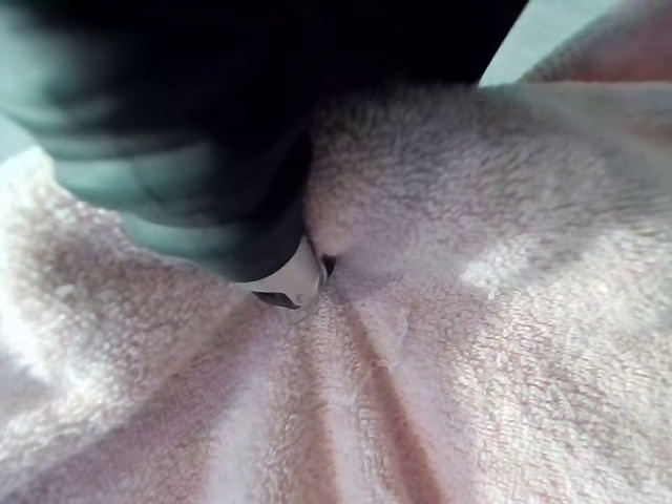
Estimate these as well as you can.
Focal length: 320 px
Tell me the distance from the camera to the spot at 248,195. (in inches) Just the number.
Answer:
2.5
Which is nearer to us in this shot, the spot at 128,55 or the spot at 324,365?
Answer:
spot at 128,55
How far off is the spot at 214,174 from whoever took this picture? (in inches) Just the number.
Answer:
2.1
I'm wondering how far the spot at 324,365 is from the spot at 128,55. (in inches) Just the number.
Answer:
3.6
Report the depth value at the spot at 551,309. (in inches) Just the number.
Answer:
3.6
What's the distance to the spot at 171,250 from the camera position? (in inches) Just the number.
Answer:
2.9
